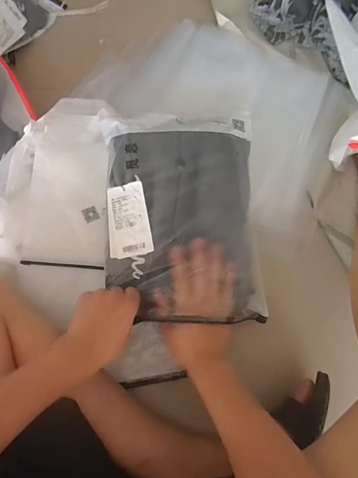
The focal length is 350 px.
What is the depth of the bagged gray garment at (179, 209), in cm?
58.7
